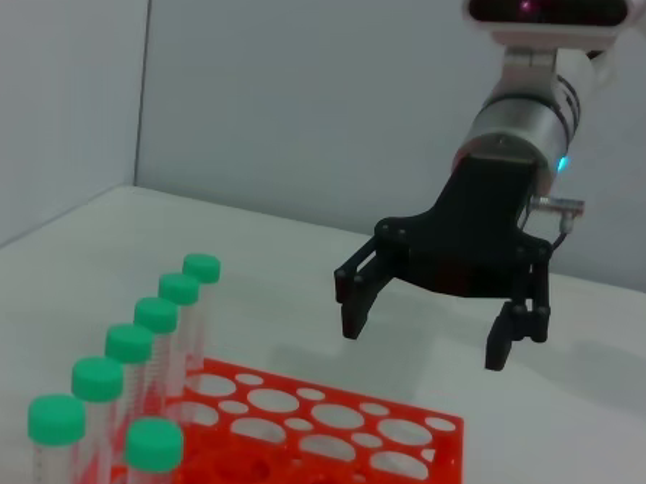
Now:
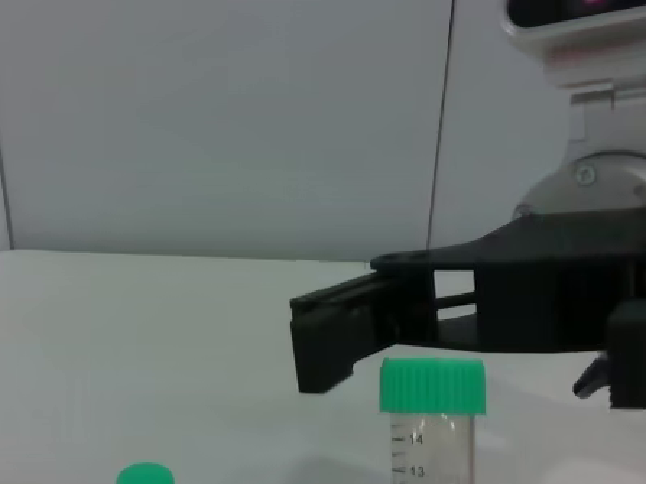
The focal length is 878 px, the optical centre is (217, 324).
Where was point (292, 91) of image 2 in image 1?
[379, 93]
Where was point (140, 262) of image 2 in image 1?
[232, 211]
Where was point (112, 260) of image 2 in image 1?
[209, 206]
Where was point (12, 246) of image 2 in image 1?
[134, 183]
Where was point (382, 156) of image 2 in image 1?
[443, 158]
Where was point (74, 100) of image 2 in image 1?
[205, 74]
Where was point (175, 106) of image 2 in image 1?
[283, 91]
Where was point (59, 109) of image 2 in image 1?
[193, 79]
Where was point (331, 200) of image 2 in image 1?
[396, 187]
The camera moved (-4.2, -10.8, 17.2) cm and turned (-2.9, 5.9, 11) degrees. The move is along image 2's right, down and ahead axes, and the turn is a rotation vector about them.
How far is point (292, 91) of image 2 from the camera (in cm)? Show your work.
Same point in image 1: (379, 93)
Lens distortion: small
With the camera's turn undone = (379, 93) rotated by (2.9, -5.9, -11) degrees = (238, 30)
Parallax in y = 30 - 91 = -61 px
Pixels from centre = 30 - 324 = -294 px
Depth = (focal length × move down - pixels from centre × move ahead) / parallax = (878 × (-10.8) - (-294) × 17.2) / (-61) = (-9482.4 - (-5056.8)) / (-61) = -4425.6 / (-61) = 72.6 cm
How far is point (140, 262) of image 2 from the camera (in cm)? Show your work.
Same point in image 1: (232, 211)
Lens distortion: small
With the camera's turn undone = (232, 211) rotated by (2.9, -5.9, -11) degrees = (115, 173)
Parallax in y = 173 - 262 = -89 px
Pixels from centre = 173 - 324 = -151 px
Depth = (focal length × move down - pixels from centre × move ahead) / parallax = (878 × (-10.8) - (-151) × 17.2) / (-89) = (-9482.4 - (-2597.2)) / (-89) = -6885.2 / (-89) = 77.4 cm
